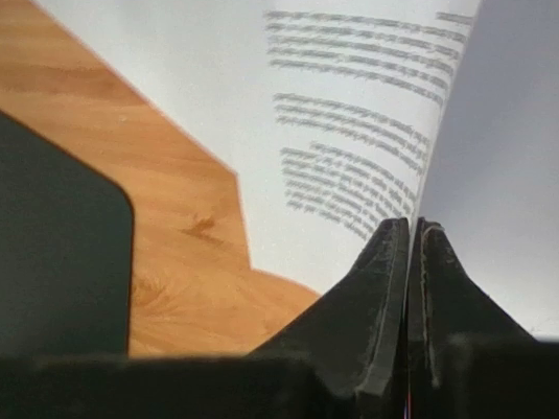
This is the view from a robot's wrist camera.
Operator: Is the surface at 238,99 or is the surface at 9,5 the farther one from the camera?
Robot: the surface at 9,5
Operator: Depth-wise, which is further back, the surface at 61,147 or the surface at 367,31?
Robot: the surface at 61,147
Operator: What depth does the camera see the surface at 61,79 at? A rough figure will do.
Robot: 13 in
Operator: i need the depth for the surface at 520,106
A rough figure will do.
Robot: 8 in
